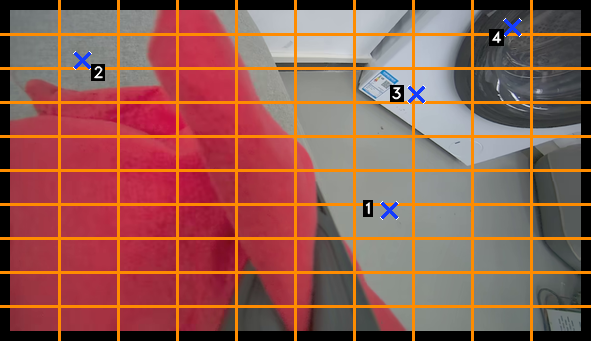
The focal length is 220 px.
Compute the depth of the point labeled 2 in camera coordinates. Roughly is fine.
It's 16 cm away.
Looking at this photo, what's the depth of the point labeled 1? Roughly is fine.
Around 65 cm.
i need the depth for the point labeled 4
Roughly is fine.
It's roughly 47 cm from the lens.
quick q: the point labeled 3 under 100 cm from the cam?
Yes.
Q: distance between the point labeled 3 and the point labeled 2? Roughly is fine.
It comes to 78 cm.
